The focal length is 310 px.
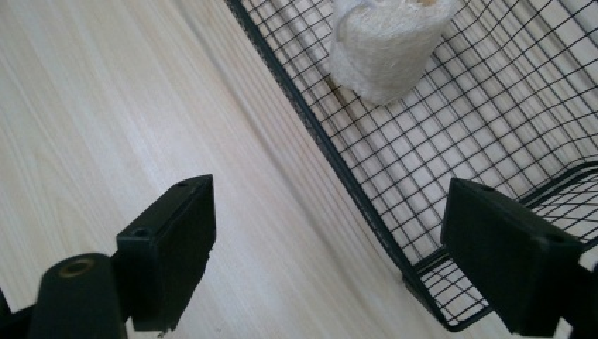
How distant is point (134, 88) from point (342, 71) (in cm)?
16.1

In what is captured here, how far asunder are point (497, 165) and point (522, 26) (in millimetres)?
102

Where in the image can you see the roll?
(389,44)

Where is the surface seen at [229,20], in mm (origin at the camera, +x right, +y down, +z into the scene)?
(-54, -116, 238)

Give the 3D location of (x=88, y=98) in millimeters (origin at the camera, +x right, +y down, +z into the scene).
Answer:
(-166, -56, 240)

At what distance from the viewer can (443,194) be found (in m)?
0.210

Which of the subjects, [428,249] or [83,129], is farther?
[83,129]

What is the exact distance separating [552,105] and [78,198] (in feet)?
1.149

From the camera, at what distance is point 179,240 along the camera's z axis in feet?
0.241

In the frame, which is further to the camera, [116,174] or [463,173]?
[116,174]

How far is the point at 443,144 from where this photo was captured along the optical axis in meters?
0.214

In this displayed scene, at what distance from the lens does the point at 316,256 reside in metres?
0.214

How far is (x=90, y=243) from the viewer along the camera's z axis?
22.7cm

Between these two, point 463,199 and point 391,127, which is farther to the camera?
point 391,127

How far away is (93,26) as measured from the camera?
0.247 meters

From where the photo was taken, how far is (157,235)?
6.4 centimetres

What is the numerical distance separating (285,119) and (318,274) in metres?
0.113

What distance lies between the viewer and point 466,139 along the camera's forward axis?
0.698 ft
